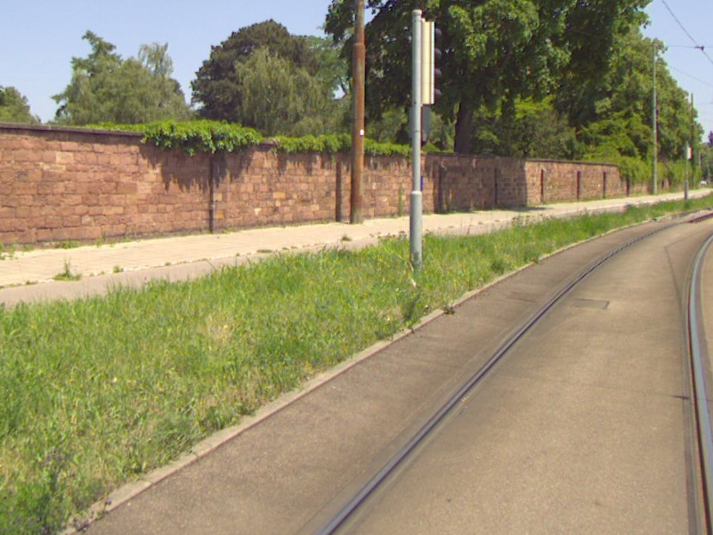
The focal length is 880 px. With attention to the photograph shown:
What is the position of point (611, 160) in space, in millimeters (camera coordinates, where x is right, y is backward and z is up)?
(14929, -56258, 6292)

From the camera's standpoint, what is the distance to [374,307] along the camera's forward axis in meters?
9.26

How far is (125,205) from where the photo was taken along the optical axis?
52.1ft

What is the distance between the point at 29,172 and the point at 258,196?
715 centimetres

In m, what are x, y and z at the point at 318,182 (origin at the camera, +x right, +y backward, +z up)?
(-0.99, -22.75, 2.10)

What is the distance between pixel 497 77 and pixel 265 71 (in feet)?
153

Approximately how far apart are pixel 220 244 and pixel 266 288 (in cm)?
667

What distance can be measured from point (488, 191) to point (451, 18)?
780cm

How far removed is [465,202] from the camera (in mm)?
32959

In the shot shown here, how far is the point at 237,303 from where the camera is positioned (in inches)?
332

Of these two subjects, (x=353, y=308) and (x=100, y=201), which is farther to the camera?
(x=100, y=201)

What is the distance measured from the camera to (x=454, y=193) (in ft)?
105

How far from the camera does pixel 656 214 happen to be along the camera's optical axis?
33259 millimetres

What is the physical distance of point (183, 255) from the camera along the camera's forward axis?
14.2m

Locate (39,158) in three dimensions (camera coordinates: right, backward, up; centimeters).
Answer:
(-519, -1385, 169)

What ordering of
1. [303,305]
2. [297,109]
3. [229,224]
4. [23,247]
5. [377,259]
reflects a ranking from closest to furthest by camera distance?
[303,305]
[377,259]
[23,247]
[229,224]
[297,109]

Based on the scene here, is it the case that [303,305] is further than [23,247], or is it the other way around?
[23,247]

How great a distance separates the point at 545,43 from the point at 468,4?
450cm

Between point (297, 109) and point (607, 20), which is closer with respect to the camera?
point (607, 20)

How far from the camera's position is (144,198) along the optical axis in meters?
16.3

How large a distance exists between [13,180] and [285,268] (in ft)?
19.2

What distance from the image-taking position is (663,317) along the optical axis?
1013cm

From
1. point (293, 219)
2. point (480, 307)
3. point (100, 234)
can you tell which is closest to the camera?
point (480, 307)
